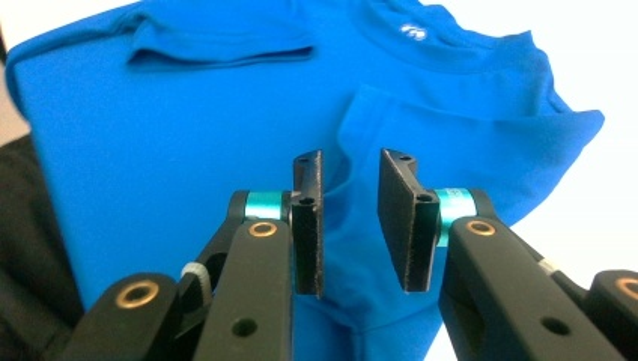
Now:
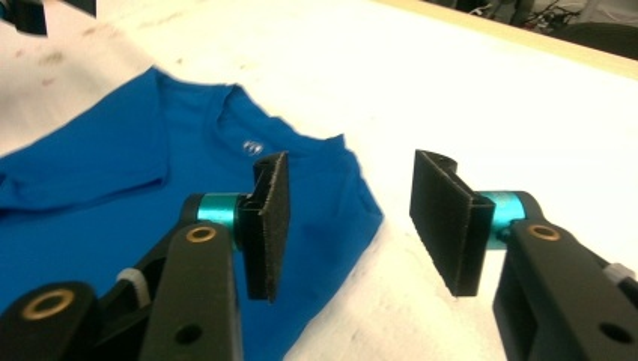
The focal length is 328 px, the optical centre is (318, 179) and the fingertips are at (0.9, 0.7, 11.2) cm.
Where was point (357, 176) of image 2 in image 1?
[551, 78]
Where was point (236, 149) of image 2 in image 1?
[393, 31]
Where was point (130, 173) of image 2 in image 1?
[271, 38]
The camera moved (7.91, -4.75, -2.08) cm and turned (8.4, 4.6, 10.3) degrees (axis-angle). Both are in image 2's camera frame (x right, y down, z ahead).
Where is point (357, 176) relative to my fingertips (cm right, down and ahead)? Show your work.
Match in image 1: (551, 78)
Lens distortion: small
Corrected for the turn = (551, 78) rotated by (-8.4, -4.6, -10.3) degrees = (490, 98)
Shift in x = 490 - 357 = 133 px
Pixels from centre = 490 - 318 = 172 px
Depth = (focal length × move right - pixels from centre × move ahead) / shift = (328 × 7.91 - 172 × (-2.08)) / 133 = (2594.48 - (-357.76)) / 133 = 2952.24 / 133 = 22.2 cm
Right of the camera = (x - centre x) × depth / focal length = (357 - 318) × 22.2 / 328 = 2.6 cm
Down from the camera = (y - centre y) × depth / focal length = (176 - 179) × 22.2 / 328 = -0.2 cm
Offset = (right, down, depth) - fingertips = (2.6, -0.2, 22.2) - (0.9, 0.7, 11.2) = (1.7, -0.9, 11.0) cm
Between the fingers? no
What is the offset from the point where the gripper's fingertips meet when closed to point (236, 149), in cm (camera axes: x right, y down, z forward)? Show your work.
Match in image 1: (393, 31)
Lens distortion: small
Corrected for the turn = (393, 31) rotated by (-8.4, -4.6, -10.3) degrees = (341, 79)
Shift in x = 341 - 236 = 105 px
Pixels from centre = 341 - 318 = 23 px
Depth = (focal length × move right - pixels from centre × move ahead) / shift = (328 × 7.91 - 23 × (-2.08)) / 105 = (2594.48 - (-47.84)) / 105 = 2642.32 / 105 = 25.2 cm
Right of the camera = (x - centre x) × depth / focal length = (236 - 318) × 25.2 / 328 = -6.3 cm
Down from the camera = (y - centre y) × depth / focal length = (149 - 179) × 25.2 / 328 = -2.3 cm
Offset = (right, down, depth) - fingertips = (-6.3, -2.3, 25.2) - (0.9, 0.7, 11.2) = (-7.2, -3.0, 14.0) cm
Between the fingers? no
